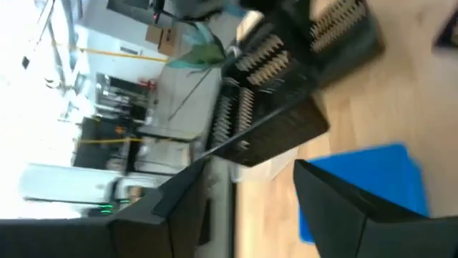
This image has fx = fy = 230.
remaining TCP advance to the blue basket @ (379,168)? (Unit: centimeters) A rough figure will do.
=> 16
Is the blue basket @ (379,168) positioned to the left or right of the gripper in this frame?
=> right
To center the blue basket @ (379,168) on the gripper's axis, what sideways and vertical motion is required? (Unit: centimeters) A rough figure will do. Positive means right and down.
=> [17, 9]
